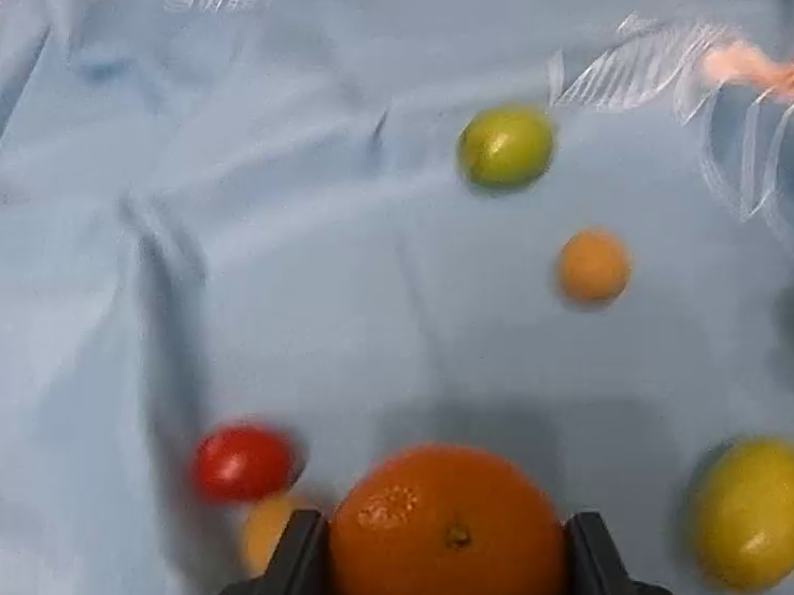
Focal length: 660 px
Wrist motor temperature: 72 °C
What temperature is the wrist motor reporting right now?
72 °C

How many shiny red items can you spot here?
Just one

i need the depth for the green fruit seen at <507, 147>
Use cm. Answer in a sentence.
It's about 25.5 cm away.

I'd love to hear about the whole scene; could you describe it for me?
A light blue, wrinkled cloth with a white and pink printed design in one corner covers the surface. Scattered across it are rounded items in red, tan, yellow and yellow-green. At the bottom, the dark jaws of a gripper are on either side of an orange citrus fruit.

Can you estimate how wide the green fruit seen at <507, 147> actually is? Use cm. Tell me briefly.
Somewhere near 4.1 cm.

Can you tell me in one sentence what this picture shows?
A gripper is holding an orange citrus fruit above a light blue cloth with several smaller fruit-like items scattered on it.

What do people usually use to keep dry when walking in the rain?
An umbrella

